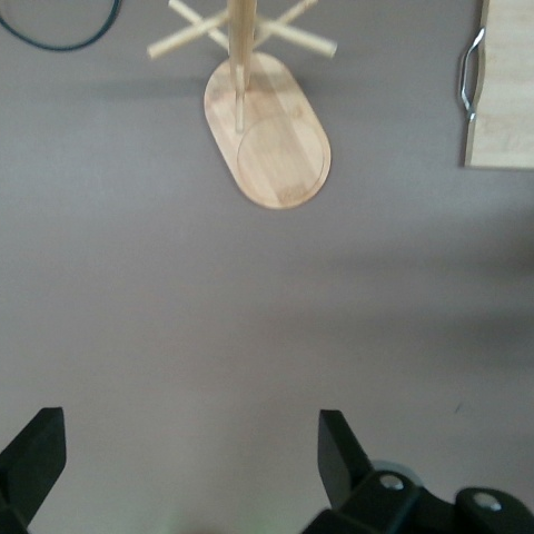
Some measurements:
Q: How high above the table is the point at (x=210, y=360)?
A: 0.000 m
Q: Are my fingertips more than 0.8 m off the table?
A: no
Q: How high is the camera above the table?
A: 0.626 m
